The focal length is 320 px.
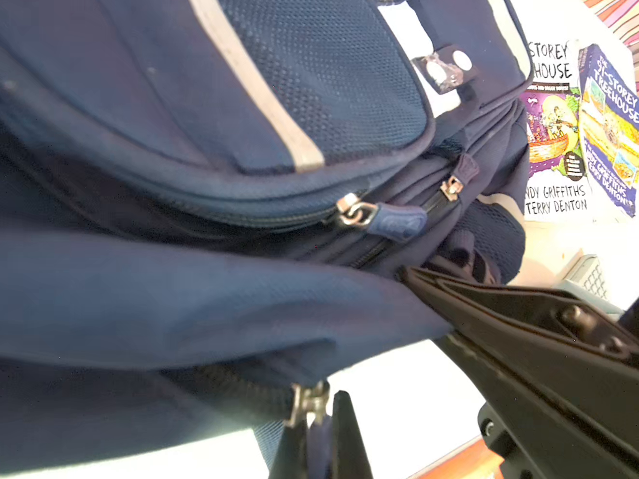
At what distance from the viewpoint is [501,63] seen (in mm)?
205

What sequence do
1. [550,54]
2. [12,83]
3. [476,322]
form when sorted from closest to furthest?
[12,83], [476,322], [550,54]

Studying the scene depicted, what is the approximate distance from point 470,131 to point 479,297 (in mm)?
106

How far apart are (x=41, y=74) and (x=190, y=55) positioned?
0.031 meters

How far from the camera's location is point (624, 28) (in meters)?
0.611

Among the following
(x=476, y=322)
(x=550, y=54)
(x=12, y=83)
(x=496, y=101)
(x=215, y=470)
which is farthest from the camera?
(x=550, y=54)

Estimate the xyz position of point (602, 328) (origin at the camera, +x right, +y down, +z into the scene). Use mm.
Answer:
(90, 27, 109)

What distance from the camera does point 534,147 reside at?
0.350 m

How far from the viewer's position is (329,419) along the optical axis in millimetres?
83

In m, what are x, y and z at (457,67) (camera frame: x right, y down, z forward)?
(0.078, -0.092, 0.188)

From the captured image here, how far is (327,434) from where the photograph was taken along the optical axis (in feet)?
0.264

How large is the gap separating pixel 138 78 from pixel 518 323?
12.7cm

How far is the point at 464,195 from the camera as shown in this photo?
0.166 m

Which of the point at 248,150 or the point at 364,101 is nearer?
the point at 248,150

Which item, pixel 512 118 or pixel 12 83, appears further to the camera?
pixel 512 118

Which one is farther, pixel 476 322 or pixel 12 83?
pixel 476 322

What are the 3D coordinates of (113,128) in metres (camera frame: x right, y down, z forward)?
(-0.042, -0.021, 0.063)

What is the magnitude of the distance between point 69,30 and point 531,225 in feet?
1.337

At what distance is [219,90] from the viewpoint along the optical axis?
7.8 cm

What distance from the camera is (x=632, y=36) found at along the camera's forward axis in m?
0.626

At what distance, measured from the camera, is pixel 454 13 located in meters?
0.194

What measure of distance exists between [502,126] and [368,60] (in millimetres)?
120

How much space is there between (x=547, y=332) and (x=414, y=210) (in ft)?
0.181
